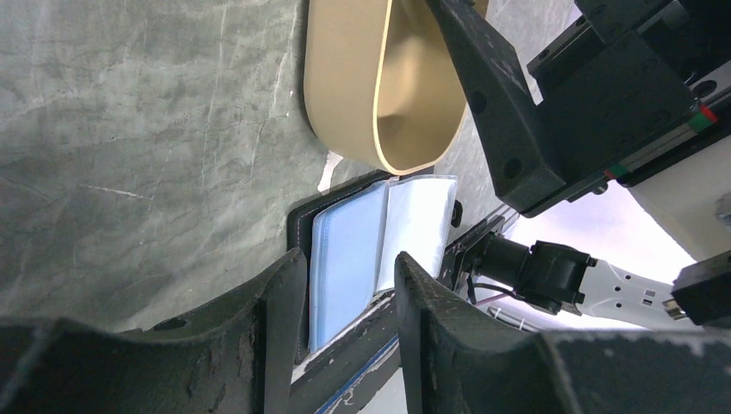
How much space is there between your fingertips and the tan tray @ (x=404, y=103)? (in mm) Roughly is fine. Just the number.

121

